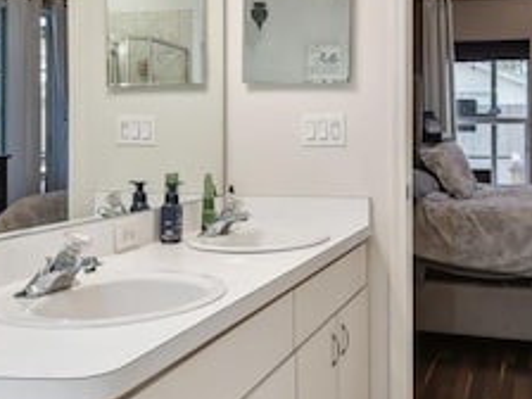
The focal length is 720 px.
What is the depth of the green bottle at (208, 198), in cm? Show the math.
Opposite edges: (210, 173), (205, 230)
Physical size ≈ 19.0 cm
Size in pixels = √((210 - 205)² + (230 - 173)²) = 57 px
Distance from the camera = focal length × physical size / size in pixels = 720 × 19.0 / 57 = 240.0 cm
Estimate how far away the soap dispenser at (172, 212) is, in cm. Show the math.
Opposite edges: (170, 173), (170, 244)
Physical size ≈ 21.4 cm
Size in pixels = 244 - 173 = 71 px
Distance from the camera = focal length × physical size / size in pixels = 720 × 21.4 / 71 = 217.0 cm
